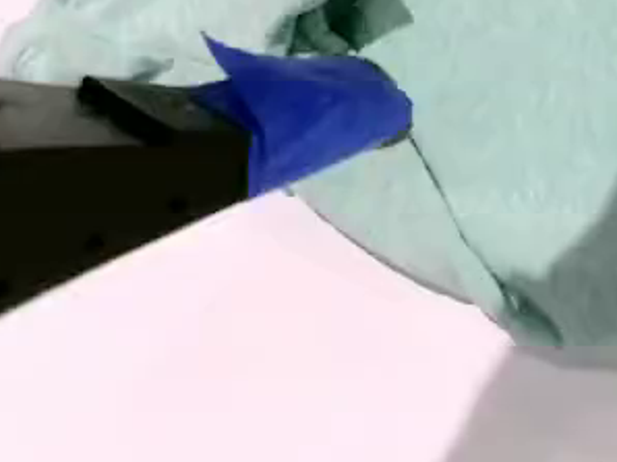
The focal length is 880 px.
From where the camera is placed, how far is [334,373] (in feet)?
0.570

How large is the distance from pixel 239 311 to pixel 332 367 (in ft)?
0.096

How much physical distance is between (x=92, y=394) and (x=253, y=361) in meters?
0.050

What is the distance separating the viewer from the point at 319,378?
0.577 feet

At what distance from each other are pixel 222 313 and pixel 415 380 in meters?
0.053

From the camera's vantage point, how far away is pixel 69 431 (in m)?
0.223

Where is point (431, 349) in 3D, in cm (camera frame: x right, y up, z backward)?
(2.2, -2.3, -16.0)

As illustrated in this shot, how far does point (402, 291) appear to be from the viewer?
0.546ft

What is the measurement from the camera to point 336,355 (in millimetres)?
174

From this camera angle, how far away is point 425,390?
0.521 feet

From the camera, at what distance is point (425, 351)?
0.160 metres

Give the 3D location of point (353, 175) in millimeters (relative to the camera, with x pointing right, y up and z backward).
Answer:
(9, 12, -177)

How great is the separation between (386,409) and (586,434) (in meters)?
0.039

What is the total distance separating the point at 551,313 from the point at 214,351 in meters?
0.080

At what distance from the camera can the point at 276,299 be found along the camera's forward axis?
0.617 feet

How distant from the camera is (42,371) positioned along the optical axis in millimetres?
236

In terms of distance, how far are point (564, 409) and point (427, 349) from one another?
2.9cm

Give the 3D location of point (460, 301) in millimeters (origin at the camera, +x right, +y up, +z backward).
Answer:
(27, -14, -157)
